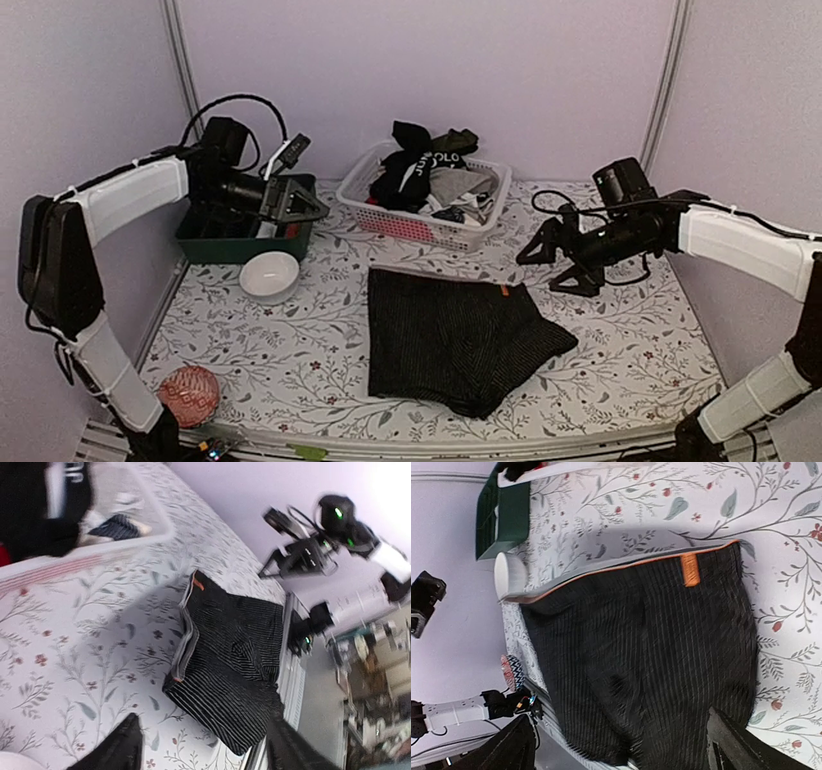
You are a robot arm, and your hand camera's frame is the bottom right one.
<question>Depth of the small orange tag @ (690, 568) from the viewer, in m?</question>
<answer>0.177 metres</answer>
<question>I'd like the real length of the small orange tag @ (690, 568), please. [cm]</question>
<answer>2.8 centimetres</answer>
